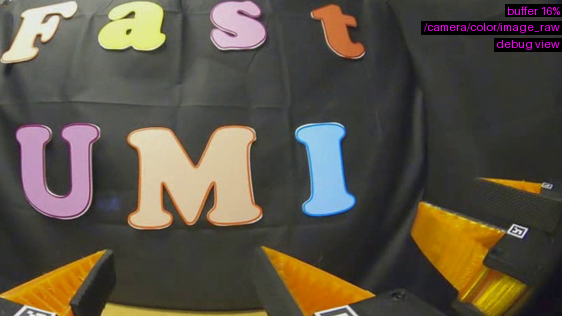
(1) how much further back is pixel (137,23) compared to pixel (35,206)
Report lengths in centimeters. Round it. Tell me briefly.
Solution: 18 cm more distance.
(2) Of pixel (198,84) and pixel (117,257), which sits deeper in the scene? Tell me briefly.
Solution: That would be pixel (198,84).
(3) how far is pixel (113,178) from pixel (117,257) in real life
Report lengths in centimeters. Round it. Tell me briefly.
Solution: Roughly 26 cm.
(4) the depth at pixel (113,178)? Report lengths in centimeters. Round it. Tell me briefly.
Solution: I'd estimate 61 cm.
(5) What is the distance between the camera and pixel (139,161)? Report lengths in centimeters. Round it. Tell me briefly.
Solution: Somewhere near 63 cm.
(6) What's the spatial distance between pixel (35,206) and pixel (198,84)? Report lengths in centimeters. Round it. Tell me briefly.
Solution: Around 65 cm, point to point.
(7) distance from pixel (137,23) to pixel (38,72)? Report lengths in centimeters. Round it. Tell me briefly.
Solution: About 40 cm.
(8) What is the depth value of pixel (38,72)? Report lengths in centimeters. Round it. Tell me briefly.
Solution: Depth: 58 cm.
